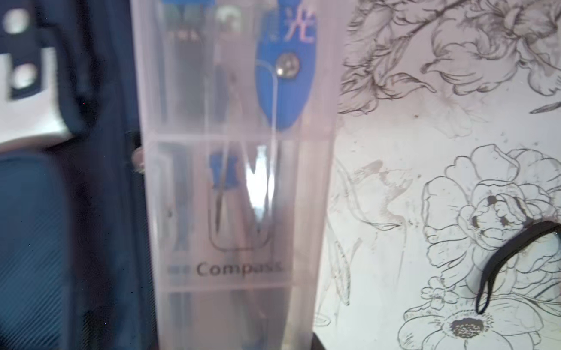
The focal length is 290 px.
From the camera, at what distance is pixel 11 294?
5.23 inches

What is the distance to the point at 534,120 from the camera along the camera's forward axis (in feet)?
0.824

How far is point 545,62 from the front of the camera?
252 millimetres

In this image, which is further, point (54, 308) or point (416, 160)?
point (416, 160)

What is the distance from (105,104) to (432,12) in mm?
249

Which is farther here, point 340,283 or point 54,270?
point 340,283

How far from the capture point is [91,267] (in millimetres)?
135

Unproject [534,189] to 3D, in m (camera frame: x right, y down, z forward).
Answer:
(0.183, 0.011, 0.250)

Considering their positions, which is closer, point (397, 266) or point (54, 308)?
point (54, 308)

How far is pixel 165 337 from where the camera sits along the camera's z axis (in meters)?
0.065

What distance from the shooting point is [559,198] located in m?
0.250

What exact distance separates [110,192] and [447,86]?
0.829 feet

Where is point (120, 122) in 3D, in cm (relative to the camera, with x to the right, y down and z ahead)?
(-9.7, -2.9, 16.2)

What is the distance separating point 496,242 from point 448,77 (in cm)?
12.3

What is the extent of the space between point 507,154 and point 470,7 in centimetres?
10.8

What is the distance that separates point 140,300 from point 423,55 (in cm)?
26.0

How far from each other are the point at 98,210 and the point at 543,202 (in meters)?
0.308

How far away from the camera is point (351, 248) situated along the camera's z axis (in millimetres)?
245

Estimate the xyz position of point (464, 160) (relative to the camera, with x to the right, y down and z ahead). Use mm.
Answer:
(136, -10, 249)

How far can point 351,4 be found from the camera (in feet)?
0.820

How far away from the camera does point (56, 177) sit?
0.452 ft
